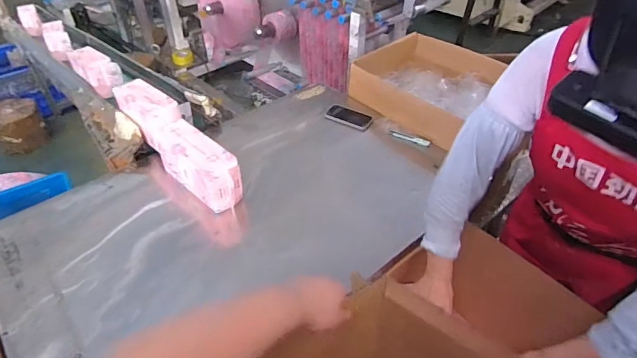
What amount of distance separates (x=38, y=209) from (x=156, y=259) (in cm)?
39.1

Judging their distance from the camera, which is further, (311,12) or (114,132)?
(311,12)

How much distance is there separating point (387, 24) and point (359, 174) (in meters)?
1.174

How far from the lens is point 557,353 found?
2.358 feet

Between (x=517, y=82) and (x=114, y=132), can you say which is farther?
(x=114, y=132)

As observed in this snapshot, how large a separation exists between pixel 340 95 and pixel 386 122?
0.846ft

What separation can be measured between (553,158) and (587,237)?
0.186m

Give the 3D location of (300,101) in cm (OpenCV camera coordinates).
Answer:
(-6.4, -28.2, 148.7)

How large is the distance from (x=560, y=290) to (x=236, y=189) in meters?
0.719

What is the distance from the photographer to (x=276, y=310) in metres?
0.457

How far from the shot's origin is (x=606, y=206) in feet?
2.085

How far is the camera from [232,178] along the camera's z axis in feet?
3.272

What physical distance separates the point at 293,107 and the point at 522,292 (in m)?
0.922

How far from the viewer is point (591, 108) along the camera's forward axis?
0.356 metres

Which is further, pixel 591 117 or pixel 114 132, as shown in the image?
pixel 114 132

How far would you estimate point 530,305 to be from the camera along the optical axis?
79.5cm

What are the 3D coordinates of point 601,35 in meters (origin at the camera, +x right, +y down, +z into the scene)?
(0.253, -0.128, 0.366)

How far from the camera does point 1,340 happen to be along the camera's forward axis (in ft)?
2.594

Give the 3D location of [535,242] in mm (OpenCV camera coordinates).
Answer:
(462, 136, 871)

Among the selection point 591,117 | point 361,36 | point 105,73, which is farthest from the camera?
point 361,36

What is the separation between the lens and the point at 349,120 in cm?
136.2

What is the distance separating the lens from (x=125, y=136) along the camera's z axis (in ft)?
3.940

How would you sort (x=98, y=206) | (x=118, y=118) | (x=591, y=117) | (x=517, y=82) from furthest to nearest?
1. (x=118, y=118)
2. (x=98, y=206)
3. (x=517, y=82)
4. (x=591, y=117)
